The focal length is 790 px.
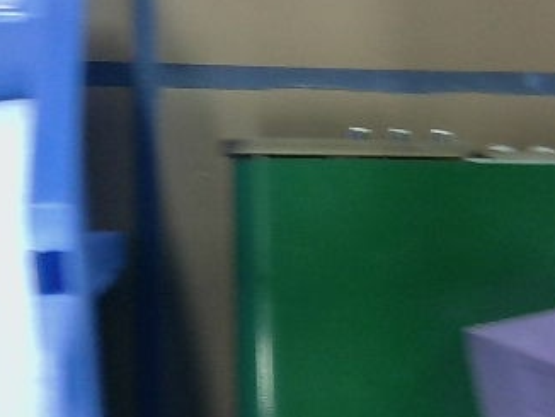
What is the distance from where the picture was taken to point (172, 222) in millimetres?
321

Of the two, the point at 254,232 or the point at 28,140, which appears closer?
the point at 28,140

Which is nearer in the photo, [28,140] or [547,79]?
[28,140]

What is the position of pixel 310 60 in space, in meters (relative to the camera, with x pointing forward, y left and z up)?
(0.326, -0.014, 0.062)

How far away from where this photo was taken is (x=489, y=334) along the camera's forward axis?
25.8 centimetres

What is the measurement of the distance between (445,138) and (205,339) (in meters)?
0.130

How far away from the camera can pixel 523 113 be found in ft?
1.103

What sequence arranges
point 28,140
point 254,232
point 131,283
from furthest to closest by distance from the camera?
point 131,283
point 254,232
point 28,140

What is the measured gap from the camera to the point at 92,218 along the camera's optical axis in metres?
0.318

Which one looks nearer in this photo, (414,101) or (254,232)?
(254,232)

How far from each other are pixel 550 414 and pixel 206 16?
0.648 feet

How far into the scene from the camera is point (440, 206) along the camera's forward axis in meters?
0.262

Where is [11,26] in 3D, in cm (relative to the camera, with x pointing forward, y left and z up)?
(25.4, 8.7, 5.9)

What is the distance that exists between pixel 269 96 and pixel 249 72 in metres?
0.013

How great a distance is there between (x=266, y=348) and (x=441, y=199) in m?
0.075

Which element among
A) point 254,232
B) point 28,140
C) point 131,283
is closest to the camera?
point 28,140

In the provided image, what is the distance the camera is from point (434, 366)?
261 millimetres

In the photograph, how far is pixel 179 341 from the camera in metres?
0.323

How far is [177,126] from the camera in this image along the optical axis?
321 mm

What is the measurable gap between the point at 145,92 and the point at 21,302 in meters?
0.096

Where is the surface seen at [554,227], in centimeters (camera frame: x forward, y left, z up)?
(26.8, -9.3, -0.6)

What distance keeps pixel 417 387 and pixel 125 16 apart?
184 mm

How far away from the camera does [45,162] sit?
19.8cm
